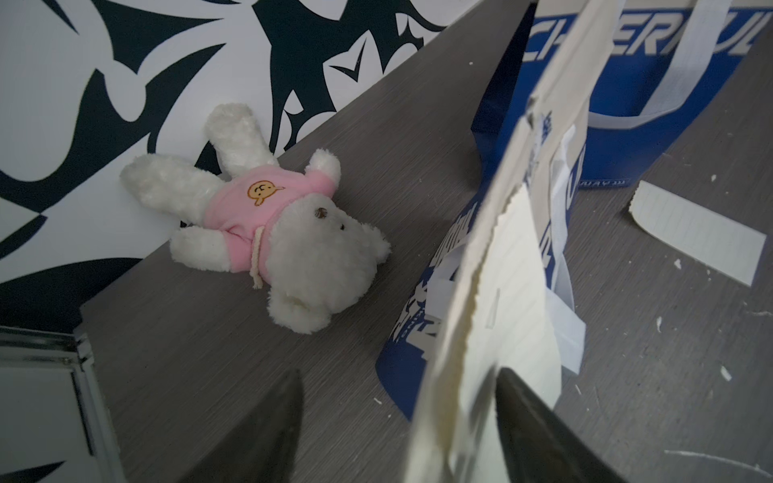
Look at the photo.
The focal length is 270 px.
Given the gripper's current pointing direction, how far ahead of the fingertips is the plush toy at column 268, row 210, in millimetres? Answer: 204 millimetres in the pointing direction.
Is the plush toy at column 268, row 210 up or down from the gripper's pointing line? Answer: It's down in the gripper's frame.
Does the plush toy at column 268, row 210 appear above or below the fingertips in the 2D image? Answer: The plush toy at column 268, row 210 appears above the fingertips in the 2D image.
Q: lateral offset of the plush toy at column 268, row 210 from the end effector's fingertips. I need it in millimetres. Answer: Roughly 133 millimetres left.
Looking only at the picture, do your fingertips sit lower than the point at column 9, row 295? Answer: Yes.
